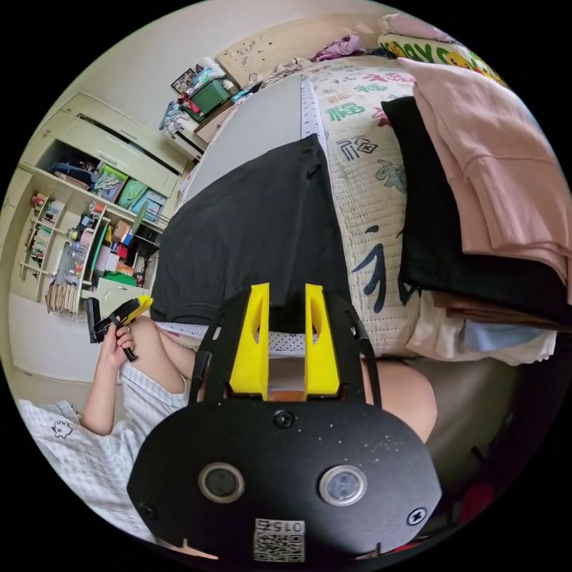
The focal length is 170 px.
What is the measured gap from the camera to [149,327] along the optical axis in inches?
16.96

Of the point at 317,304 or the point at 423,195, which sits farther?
the point at 423,195

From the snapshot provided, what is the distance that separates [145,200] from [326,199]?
2.512 meters

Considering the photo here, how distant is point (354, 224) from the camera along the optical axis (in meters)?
0.199

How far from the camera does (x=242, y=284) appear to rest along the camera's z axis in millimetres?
224

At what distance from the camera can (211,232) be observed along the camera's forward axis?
0.295m

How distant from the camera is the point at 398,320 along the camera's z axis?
153 millimetres

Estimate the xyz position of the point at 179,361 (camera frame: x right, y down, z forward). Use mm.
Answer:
(-344, 239, 458)

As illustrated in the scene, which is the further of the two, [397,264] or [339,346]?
[397,264]

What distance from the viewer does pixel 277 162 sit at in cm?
25.0

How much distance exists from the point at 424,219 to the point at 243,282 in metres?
0.226

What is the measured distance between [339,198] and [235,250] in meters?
0.177

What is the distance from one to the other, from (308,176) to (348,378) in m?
0.263

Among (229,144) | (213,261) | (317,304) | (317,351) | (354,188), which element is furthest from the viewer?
(229,144)

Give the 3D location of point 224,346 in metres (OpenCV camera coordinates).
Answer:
(-0.028, 0.027, 0.073)

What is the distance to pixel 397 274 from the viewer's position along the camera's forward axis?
0.155 m

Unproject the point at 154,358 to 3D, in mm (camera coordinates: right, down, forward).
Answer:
(-389, 211, 386)

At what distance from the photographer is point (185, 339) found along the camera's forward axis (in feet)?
1.261

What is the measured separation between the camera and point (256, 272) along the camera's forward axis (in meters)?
0.217

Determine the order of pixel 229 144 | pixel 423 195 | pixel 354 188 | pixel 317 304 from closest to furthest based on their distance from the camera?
pixel 317 304, pixel 423 195, pixel 354 188, pixel 229 144

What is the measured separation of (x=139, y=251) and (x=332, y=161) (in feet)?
8.306

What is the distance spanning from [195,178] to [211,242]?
0.455 meters

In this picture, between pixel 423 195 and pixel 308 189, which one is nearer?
pixel 423 195
